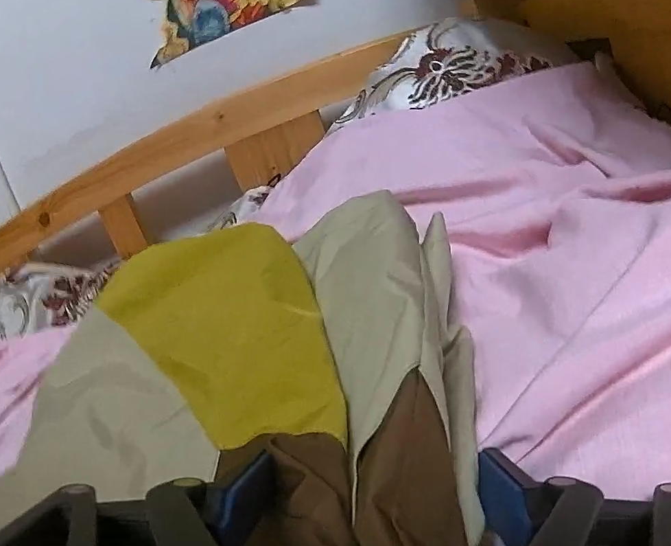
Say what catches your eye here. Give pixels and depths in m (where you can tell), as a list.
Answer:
- headboard (161,156): 0.570 m
- garment (230,341)

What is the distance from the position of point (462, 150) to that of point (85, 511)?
0.290 metres

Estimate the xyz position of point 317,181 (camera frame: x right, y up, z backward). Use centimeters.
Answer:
(-1.5, 7.1, -39.2)

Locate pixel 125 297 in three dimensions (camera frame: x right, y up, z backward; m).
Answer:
(-0.104, -0.010, -0.237)

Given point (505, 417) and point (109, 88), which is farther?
point (109, 88)

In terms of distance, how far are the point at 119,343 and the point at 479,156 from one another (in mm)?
226

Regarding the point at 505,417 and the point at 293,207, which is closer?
the point at 505,417

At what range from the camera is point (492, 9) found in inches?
18.84

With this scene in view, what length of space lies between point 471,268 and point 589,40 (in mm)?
282

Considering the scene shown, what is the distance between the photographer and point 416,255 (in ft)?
0.583

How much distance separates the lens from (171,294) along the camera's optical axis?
0.767 feet

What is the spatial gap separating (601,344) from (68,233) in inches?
25.90

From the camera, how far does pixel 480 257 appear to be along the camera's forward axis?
0.830 ft

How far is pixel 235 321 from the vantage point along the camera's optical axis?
0.677ft

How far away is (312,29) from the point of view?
22.86 inches

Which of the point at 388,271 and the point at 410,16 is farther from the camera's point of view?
the point at 410,16

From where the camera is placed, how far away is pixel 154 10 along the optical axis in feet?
1.874

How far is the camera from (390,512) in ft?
0.358
